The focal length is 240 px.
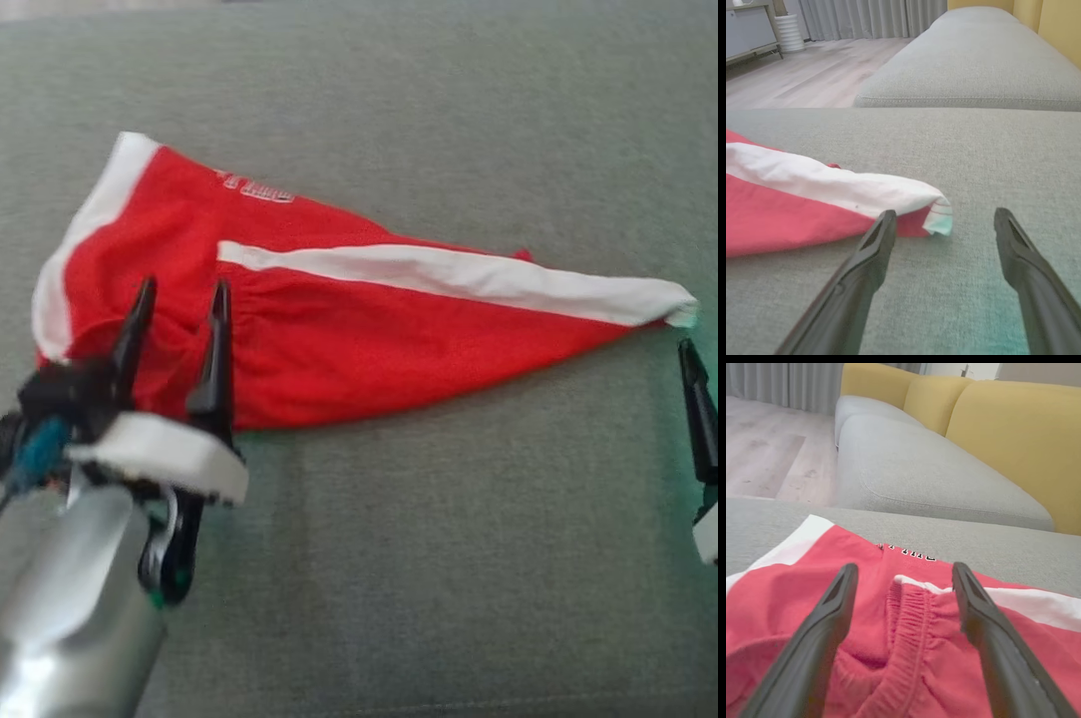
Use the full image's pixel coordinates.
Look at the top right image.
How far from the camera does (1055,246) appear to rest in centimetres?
13.3

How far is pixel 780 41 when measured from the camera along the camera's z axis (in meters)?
2.840

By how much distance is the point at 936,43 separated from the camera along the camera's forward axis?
0.775 metres

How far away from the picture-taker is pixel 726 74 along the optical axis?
2494 mm

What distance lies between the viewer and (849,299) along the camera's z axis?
69 mm

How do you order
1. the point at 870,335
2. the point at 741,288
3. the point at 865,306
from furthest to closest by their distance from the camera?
1. the point at 741,288
2. the point at 870,335
3. the point at 865,306

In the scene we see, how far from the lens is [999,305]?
4.46 inches

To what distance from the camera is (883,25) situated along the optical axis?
3388 mm

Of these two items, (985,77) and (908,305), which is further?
(985,77)

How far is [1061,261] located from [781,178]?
18.7cm

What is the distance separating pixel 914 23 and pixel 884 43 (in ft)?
1.854

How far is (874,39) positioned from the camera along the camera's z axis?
11.294 feet

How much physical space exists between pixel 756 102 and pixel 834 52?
4.944 feet

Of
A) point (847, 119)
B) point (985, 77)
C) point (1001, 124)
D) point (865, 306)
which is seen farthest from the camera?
point (985, 77)

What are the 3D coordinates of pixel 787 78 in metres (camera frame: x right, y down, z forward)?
(-0.906, -0.781, 2.139)

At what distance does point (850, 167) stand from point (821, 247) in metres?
0.083

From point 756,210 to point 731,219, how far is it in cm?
1.6

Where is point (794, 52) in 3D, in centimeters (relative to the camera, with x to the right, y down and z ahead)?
(-123.3, -143.8, 309.9)

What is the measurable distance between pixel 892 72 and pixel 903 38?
311.1 cm

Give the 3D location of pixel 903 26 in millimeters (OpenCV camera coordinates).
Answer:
(15, -1960, 3326)

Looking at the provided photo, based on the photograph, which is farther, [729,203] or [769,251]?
[729,203]

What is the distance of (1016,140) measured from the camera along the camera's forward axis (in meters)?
0.237

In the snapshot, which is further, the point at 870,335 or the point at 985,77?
the point at 985,77
